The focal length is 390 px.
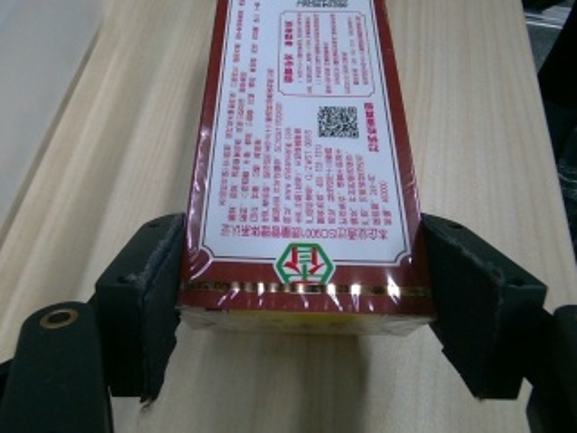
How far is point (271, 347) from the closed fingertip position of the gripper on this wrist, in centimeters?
3.5

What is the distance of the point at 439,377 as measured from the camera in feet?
0.406

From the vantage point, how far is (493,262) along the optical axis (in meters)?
0.072

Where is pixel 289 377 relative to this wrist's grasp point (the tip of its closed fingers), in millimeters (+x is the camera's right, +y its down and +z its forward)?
(-3, 42, 5)

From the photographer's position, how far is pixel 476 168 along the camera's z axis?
16.0 centimetres

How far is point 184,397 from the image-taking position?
0.373 feet

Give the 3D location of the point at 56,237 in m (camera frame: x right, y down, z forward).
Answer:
(-0.080, 0.007, 0.130)

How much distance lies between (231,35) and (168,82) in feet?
0.215

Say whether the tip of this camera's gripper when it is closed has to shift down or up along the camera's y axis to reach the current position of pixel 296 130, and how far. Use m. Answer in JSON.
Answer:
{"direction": "up", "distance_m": 0.028}

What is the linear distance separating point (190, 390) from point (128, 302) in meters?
0.063

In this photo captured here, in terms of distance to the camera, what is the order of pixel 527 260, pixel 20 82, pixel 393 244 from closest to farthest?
pixel 393 244
pixel 20 82
pixel 527 260

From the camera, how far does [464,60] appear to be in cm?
18.6

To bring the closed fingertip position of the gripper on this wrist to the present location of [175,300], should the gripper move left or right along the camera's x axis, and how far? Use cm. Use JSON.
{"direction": "left", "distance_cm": 2.6}

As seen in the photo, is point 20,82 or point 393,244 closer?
point 393,244

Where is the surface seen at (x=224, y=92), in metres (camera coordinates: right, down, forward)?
(-0.016, -0.031, 0.099)

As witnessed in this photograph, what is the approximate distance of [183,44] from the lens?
175mm

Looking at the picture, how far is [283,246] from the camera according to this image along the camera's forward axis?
83 mm

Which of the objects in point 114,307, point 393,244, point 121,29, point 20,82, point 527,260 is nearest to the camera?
point 114,307

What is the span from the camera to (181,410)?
0.112 metres

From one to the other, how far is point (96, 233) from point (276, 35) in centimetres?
8.8

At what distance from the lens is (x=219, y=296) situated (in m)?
0.079

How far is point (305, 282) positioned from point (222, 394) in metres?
0.058

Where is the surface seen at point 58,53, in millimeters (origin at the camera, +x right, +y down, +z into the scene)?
(-85, -60, 139)

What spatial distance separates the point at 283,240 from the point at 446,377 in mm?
78

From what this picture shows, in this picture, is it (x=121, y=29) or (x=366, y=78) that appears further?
(x=121, y=29)

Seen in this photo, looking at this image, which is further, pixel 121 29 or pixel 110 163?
pixel 121 29

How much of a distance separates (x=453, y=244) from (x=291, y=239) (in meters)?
0.032
